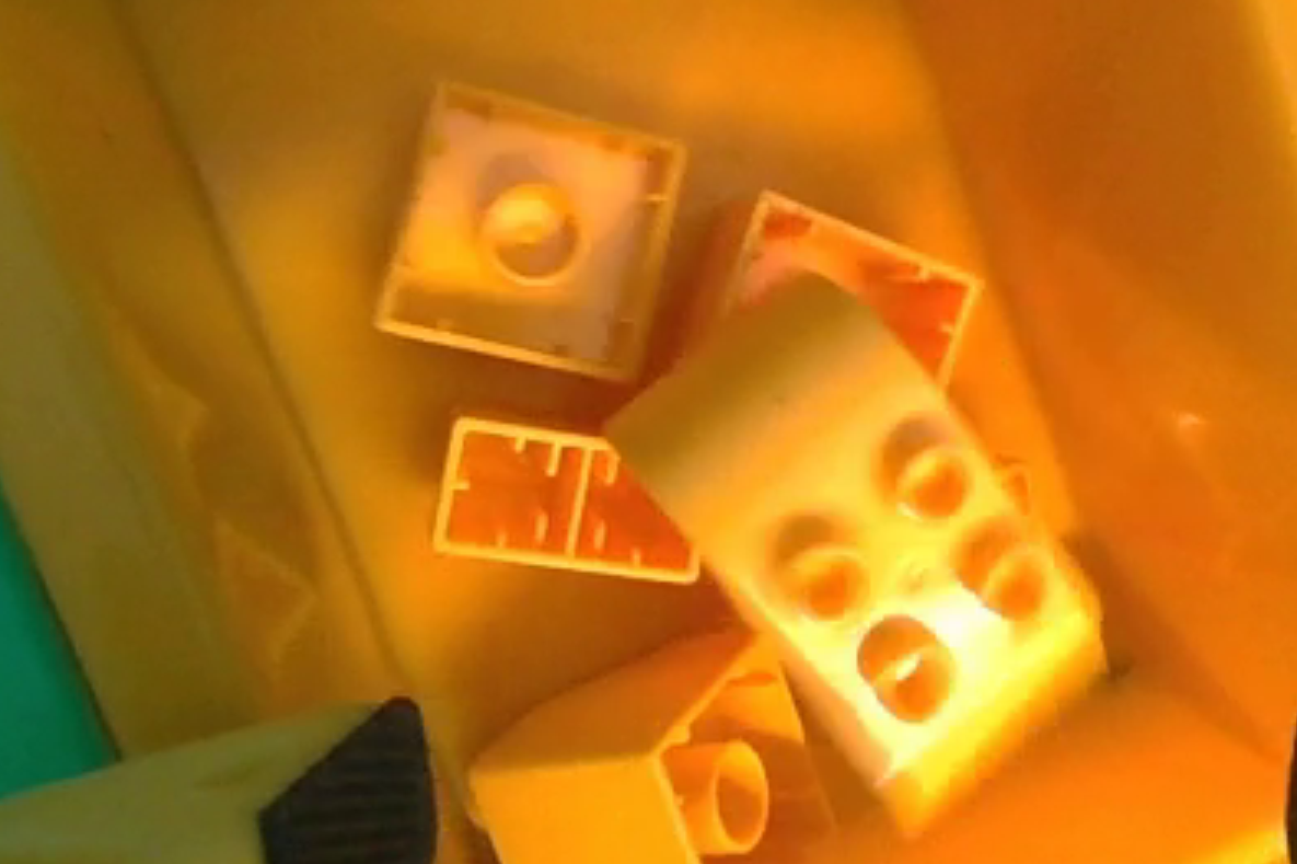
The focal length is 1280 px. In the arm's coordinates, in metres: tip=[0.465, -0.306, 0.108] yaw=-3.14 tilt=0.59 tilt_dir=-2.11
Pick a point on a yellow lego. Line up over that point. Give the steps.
Yellow lego: at (802, 451)
Spot straight below the gripper: (682, 594)
Gap right in the image ~ 0.011 m
Gap up in the image ~ 0.019 m
Image right, in the arm's axes = (cos(yaw), sin(yaw)) = (cos(-3.14), sin(-3.14)) = (-1.000, -0.002)
Image up, in the arm's axes = (-sin(yaw), cos(yaw)) = (0.002, -1.000)
Move = gap right * image right + gap up * image up = 0.011 * (-1.000, -0.002) + 0.019 * (0.002, -1.000) = (-0.011, -0.019) m
Goal = tip + move = (0.465, -0.306) + (-0.011, -0.019) = (0.454, -0.325) m
Distance to move = sqrt((-0.011)**2 + (-0.019)**2) = 0.022 m
Lined up before the move (within 0.02 m)? 0.022 >= 0.02, so no
